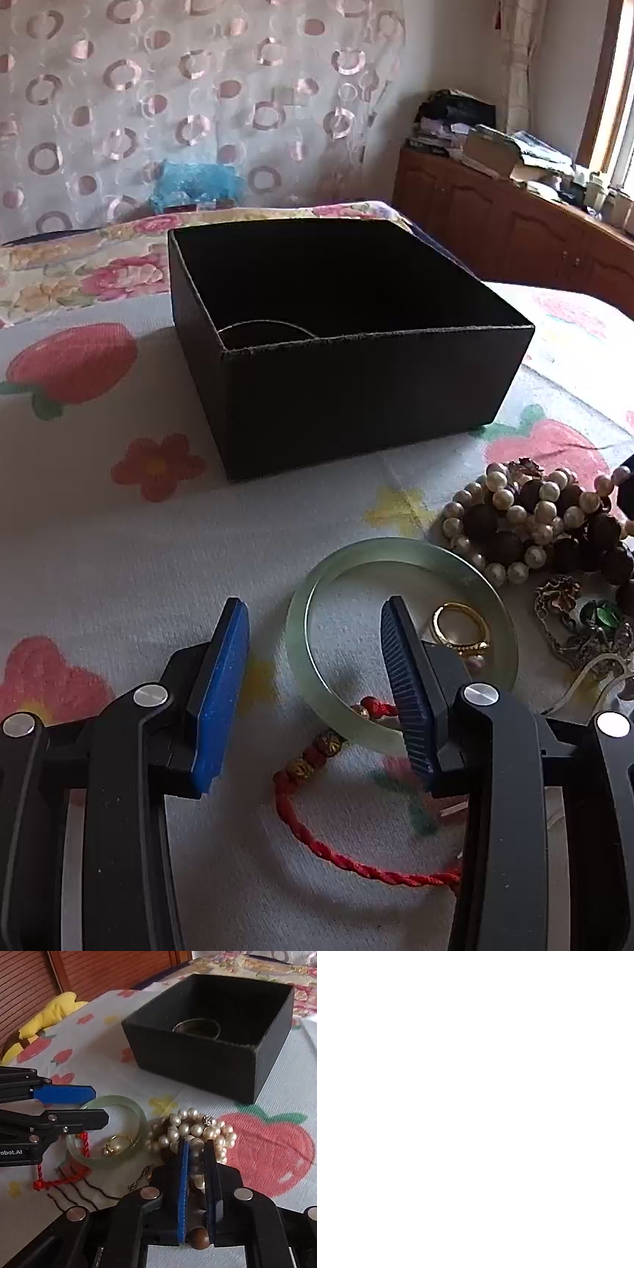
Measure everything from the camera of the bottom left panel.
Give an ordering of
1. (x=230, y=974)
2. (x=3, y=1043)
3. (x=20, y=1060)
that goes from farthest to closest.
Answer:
(x=230, y=974) > (x=3, y=1043) > (x=20, y=1060)

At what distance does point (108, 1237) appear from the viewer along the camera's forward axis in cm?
6.4

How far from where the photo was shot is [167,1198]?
0.08m

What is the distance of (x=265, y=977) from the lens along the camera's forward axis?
96.0 centimetres

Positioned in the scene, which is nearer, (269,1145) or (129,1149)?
(269,1145)

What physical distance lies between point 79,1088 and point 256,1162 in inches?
6.49

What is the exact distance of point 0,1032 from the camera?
2.331 ft

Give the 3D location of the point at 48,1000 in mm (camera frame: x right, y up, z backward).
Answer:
(-461, 421, -812)

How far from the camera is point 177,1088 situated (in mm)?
213

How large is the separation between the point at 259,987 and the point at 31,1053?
0.35 m

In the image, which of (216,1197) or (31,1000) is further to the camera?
(31,1000)

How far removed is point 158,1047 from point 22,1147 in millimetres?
133

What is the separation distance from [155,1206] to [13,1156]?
99 mm

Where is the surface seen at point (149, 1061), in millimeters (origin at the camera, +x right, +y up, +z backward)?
(-9, 45, -223)

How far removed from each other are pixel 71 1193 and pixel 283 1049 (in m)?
0.23

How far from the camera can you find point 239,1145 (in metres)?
0.16

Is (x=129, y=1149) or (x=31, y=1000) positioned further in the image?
(x=31, y=1000)

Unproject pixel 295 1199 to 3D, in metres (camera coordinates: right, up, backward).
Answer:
(0.083, -0.059, -0.124)

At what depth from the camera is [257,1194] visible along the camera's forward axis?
0.250 feet

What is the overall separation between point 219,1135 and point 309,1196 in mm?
73

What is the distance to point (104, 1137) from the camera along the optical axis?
198 millimetres

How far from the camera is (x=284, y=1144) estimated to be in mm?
150

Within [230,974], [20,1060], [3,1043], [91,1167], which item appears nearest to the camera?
[91,1167]
